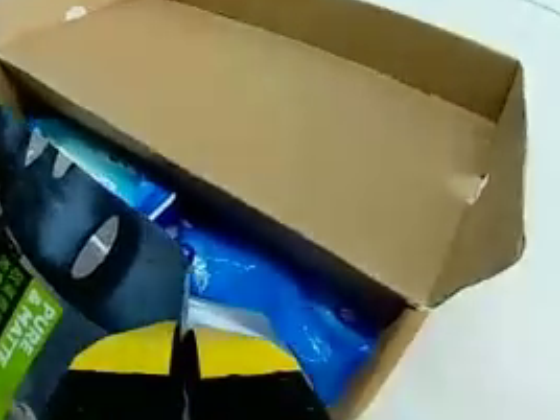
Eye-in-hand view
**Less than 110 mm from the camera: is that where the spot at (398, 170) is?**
no

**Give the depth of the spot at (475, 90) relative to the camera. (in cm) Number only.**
23.6

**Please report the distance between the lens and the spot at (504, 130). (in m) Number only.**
0.199

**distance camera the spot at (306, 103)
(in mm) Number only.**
225

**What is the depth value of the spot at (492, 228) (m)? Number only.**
0.143

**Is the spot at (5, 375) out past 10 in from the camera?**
no

